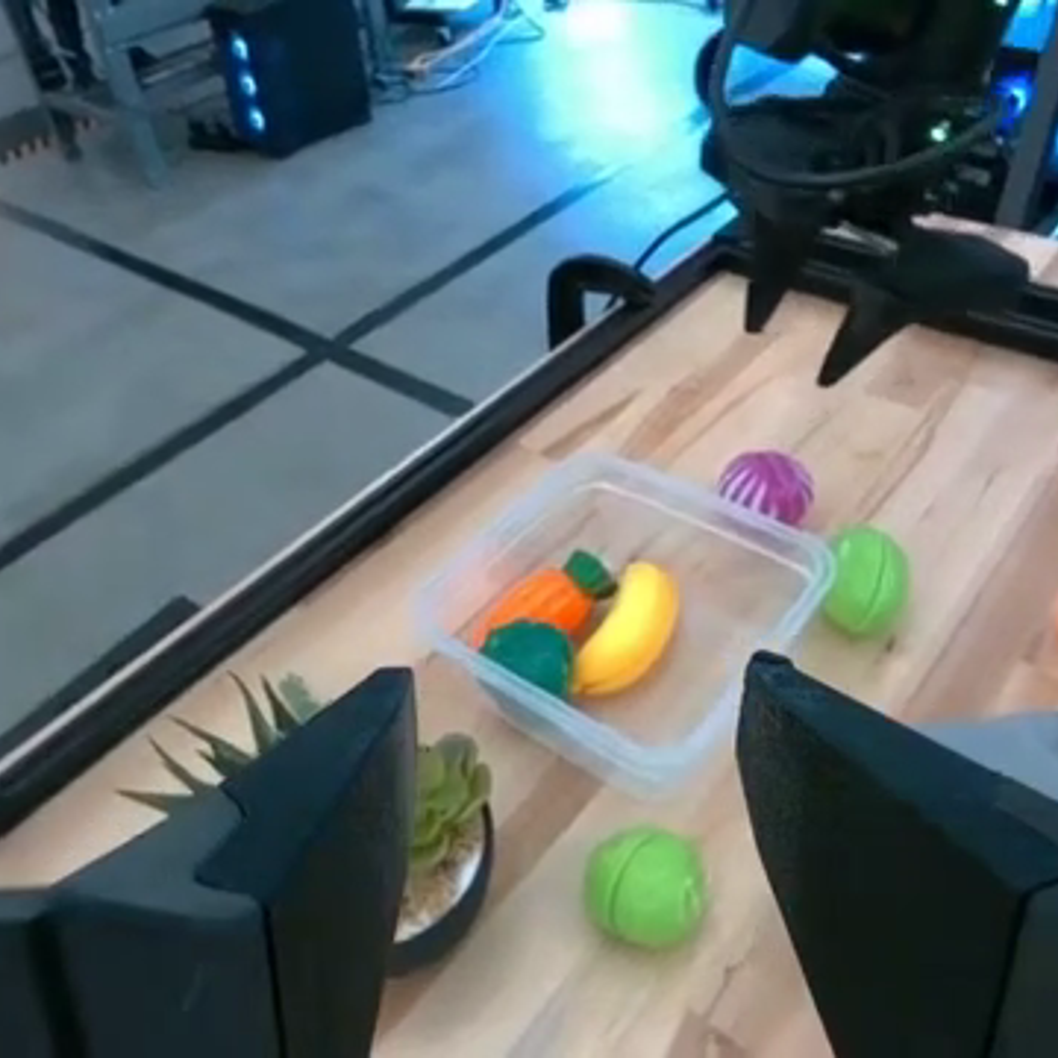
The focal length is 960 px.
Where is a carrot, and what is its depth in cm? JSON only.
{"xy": [553, 598], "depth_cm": 52.2}
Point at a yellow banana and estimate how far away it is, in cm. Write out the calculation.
Pixel: (621, 650)
Endpoints: (595, 695), (666, 573)
Apparent size = √((666 - 595)² + (695 - 573)²) = 141 px
Actual size ≈ 8.0 cm
Distance from the camera = focal length · actual size / apparent size = 960 · 8.0 / 141 = 54.5 cm
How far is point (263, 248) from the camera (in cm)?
290.0
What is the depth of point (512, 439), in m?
0.69
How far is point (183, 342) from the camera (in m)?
2.52
